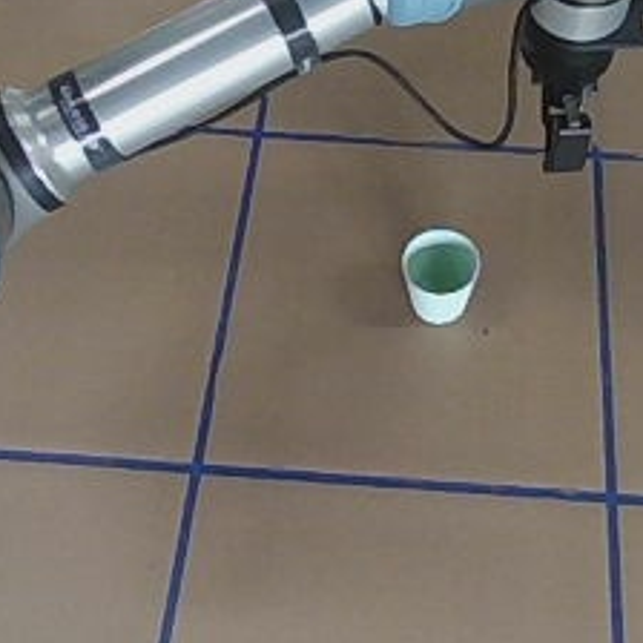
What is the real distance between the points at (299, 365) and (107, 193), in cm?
31.1
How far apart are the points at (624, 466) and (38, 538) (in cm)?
55.7
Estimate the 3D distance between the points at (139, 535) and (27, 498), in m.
0.117
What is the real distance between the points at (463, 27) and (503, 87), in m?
0.109
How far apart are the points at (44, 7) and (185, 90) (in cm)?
69.7
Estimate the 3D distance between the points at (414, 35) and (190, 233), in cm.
38.6
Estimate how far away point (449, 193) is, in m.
1.208
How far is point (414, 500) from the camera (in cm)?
100.5
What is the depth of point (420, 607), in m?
0.953
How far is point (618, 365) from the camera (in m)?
1.087
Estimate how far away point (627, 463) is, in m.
1.029
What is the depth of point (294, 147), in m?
1.243
